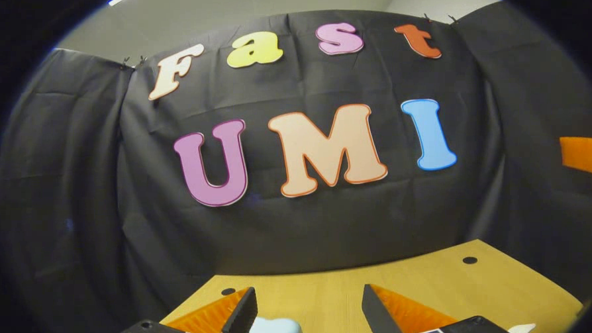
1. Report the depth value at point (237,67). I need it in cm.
72.0cm
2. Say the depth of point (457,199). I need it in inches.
23.3in
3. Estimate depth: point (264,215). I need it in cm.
66.7cm
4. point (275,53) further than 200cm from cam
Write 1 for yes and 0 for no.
0
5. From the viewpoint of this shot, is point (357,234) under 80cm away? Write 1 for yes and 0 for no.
1
